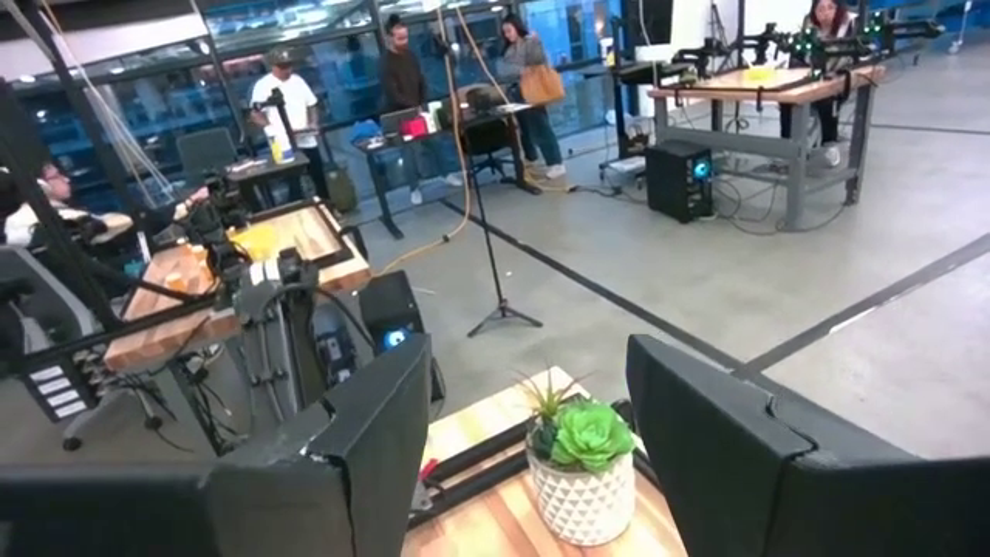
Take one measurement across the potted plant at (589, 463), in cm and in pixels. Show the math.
True span ≈ 12.4 cm
Opposite edges: (529, 463), (631, 463)
Span in pixels = 631 − 529 = 102 px
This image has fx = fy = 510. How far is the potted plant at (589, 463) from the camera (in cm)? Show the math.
Depth = focal length × true span ÷ span in pixels = 510 × 12.4 ÷ 102 = 62.0 cm
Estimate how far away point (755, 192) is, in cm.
369.1
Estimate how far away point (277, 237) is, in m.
2.176
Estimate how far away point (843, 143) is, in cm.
348.5
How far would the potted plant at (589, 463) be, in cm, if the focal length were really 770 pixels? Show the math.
Depth = focal length × true span ÷ span in pixels = 770 × 12.4 ÷ 102 = 93.6 cm
